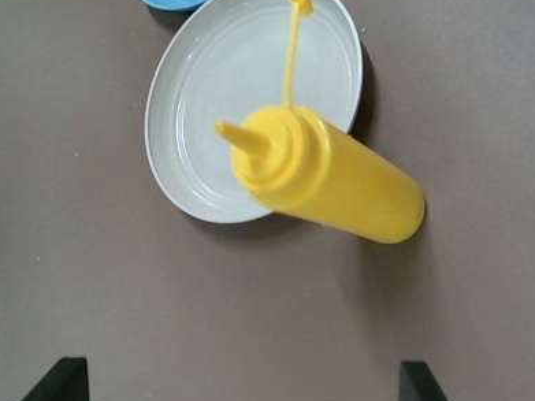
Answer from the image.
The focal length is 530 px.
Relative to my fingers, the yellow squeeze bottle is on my right.
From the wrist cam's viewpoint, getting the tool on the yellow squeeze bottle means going up.
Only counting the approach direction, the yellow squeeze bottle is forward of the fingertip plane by 0.061 m.
